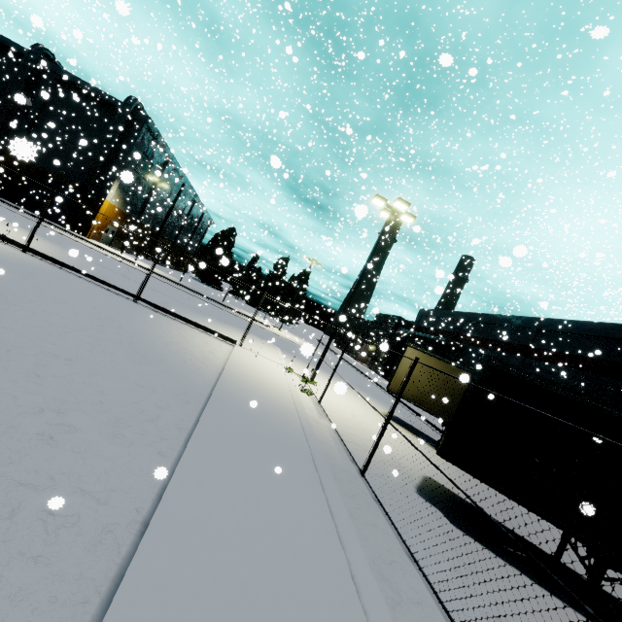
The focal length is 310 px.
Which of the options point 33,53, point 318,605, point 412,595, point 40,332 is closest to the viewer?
point 318,605

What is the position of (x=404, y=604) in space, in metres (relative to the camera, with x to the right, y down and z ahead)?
(1.21, 3.79, 4.02)

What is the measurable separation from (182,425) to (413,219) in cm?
1455

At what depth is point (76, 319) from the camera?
28.2ft

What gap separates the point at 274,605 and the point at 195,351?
9.16m

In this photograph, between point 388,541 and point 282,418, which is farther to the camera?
point 282,418

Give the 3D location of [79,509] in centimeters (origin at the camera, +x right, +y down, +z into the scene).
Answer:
(-235, 202, 316)

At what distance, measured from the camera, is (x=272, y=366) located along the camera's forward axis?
14.2 meters

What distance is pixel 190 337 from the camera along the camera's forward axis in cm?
1289

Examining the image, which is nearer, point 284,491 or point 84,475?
point 84,475

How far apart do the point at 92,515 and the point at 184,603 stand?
4.36 ft

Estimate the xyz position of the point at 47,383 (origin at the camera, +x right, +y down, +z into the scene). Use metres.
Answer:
(-4.27, 1.17, 5.03)

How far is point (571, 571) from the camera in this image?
317 inches

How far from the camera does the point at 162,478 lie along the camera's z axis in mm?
3834

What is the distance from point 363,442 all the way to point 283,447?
4453 mm

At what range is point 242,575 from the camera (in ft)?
10.2

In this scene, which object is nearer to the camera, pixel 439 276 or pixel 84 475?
pixel 84 475

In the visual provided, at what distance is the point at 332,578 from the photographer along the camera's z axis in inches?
144

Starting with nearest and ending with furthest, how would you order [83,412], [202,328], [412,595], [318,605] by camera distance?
[318,605] → [412,595] → [83,412] → [202,328]

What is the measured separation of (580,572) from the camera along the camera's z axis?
8289mm

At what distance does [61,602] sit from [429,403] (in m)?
15.4

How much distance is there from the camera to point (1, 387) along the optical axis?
14.5 feet

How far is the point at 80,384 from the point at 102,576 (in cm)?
373
